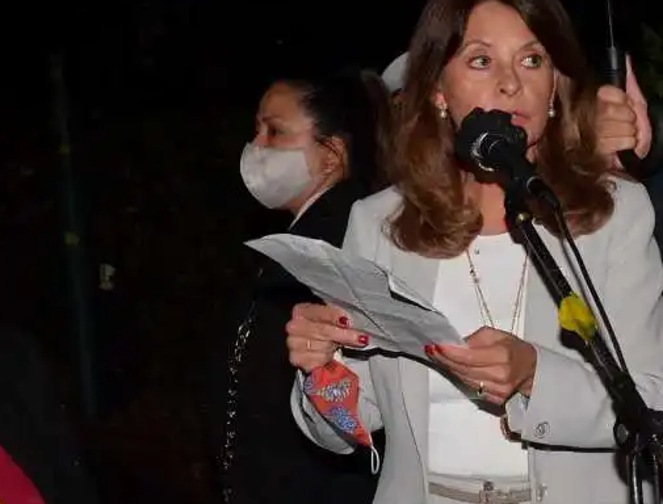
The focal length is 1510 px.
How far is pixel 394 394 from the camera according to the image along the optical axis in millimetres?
3072

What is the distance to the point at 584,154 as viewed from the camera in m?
3.21

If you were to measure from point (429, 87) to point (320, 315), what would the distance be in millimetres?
597

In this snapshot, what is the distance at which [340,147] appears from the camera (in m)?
4.41

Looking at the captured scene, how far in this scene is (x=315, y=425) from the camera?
127 inches

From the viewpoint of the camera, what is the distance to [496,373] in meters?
2.77

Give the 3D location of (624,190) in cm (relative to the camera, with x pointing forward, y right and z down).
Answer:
(312, 61, -13)

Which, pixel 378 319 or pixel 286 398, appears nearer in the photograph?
pixel 378 319

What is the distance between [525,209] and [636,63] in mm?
4098

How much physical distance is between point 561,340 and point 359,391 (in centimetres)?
45

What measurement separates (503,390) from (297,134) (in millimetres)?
1773

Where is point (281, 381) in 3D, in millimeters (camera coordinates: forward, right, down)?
(3840, -127, 328)

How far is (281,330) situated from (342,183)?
1.92 feet

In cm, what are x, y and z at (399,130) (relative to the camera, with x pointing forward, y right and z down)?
(336, 15, -27)

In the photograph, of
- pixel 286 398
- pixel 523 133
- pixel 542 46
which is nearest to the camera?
pixel 523 133

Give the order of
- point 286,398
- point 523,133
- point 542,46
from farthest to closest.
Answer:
point 286,398 > point 542,46 > point 523,133

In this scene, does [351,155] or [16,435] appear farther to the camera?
[351,155]

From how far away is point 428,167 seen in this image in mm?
3275

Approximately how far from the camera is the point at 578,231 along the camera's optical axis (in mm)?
3037

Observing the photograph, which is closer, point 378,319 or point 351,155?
point 378,319

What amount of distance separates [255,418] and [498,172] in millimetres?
1420

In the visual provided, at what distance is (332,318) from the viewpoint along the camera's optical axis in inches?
118

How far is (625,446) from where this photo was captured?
97.0 inches
